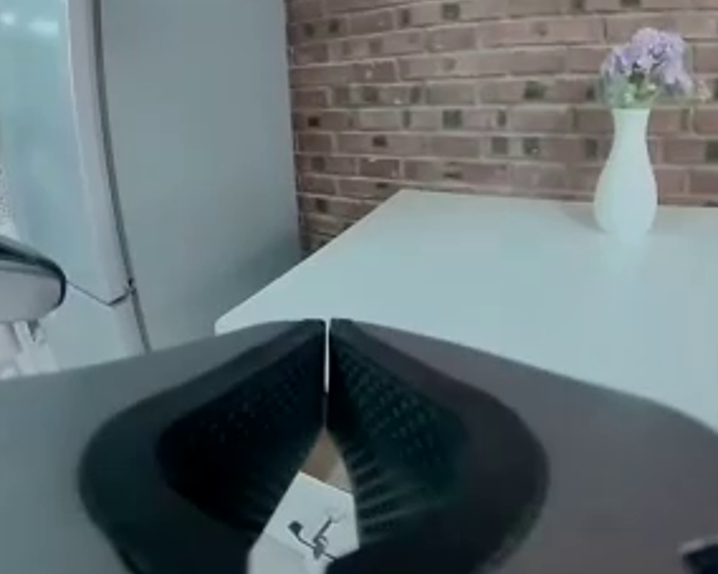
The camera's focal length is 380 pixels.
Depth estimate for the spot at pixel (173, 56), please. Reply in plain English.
Relative to the camera, the spot at pixel (173, 56) sits at a depth of 52.3 centimeters.
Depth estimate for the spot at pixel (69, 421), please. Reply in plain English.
Relative to the camera, the spot at pixel (69, 421) sits at a depth of 5.4 centimeters.
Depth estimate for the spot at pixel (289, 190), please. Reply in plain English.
Relative to the camera, the spot at pixel (289, 190) sits at a depth of 94.5 centimeters.
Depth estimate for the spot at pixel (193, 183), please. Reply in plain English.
Relative to the camera, the spot at pixel (193, 183) sits at a depth of 65.5 centimeters.
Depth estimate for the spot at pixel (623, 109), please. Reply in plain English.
Relative to the camera, the spot at pixel (623, 109) sits at a depth of 48.0 centimeters.
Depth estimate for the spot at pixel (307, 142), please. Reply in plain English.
Relative to the camera, the spot at pixel (307, 142) sits at a depth of 95.5 centimeters.
